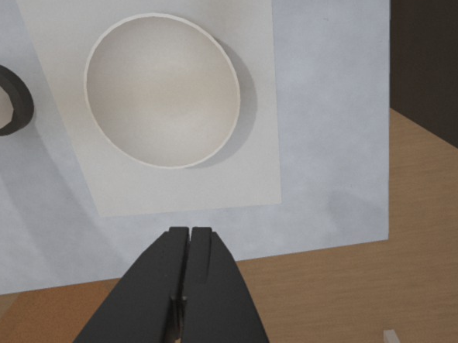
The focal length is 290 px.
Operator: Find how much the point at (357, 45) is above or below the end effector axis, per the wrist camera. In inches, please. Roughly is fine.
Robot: 2 in up.
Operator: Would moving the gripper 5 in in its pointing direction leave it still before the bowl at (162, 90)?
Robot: Yes.
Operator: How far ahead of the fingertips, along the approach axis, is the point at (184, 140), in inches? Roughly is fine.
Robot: 10 in.
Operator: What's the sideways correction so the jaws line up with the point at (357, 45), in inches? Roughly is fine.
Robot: 6 in right.
